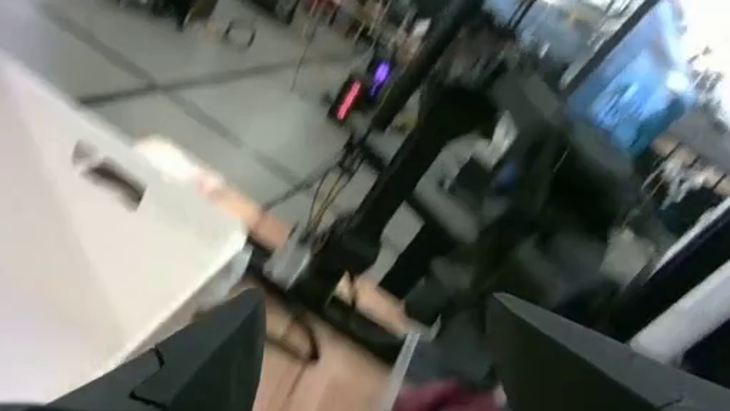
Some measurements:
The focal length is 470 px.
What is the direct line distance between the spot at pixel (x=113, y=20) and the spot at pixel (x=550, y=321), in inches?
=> approx. 154 in
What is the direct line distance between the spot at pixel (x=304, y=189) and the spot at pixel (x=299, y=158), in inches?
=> approx. 17 in
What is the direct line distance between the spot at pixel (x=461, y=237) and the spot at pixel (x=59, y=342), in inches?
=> approx. 29 in
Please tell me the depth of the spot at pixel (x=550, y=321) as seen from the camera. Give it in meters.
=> approx. 0.09 m
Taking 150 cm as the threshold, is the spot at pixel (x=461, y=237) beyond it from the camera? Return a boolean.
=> false
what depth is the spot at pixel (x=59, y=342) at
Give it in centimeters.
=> approx. 44 cm
